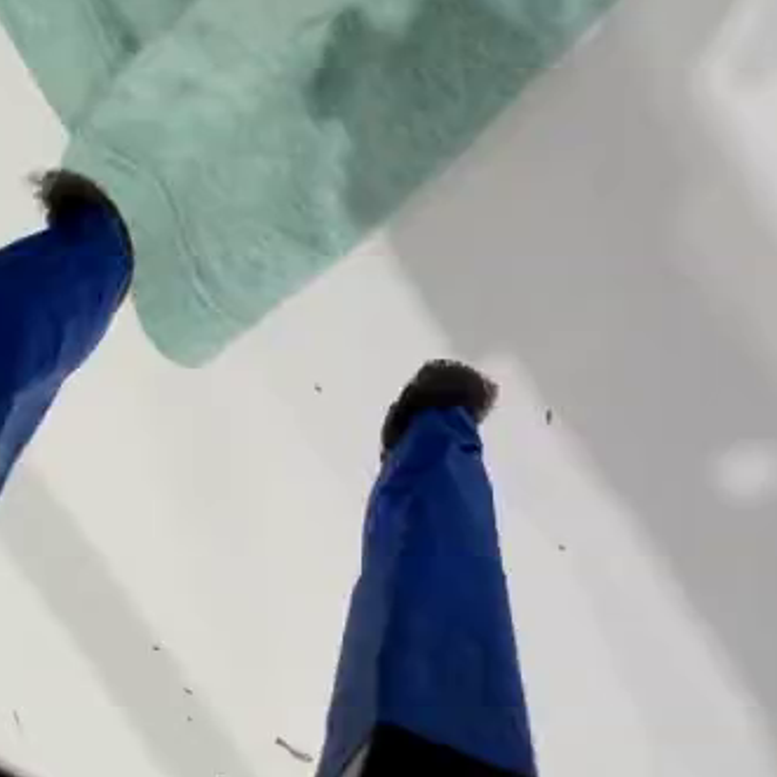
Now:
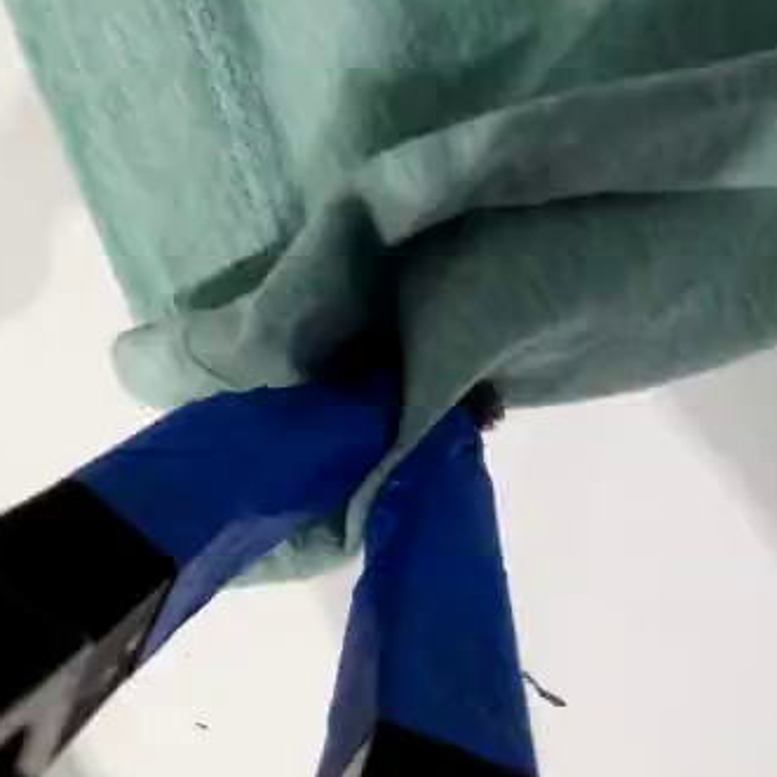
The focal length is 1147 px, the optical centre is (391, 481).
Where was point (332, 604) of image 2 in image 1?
[129, 680]
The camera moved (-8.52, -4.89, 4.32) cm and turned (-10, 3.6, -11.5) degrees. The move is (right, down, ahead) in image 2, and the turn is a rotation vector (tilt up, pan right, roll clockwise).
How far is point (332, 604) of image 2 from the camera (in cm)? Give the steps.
Match in image 1: (129, 680)
Lens distortion: small
Without the rotation = (129, 680) rotated by (10, -3.6, 11.5) degrees = (41, 417)
Parallax in x = 41 - 332 = -291 px
Pixels from centre = 41 - 391 = -350 px
Depth = (focal length * move right - pixels from centre * move ahead) / parallax = (1147 * (-8.52) - (-350) * 4.32) / (-291) = (-9772.44 - (-1512)) / (-291) = -8260.44 / (-291) = 28.4 cm
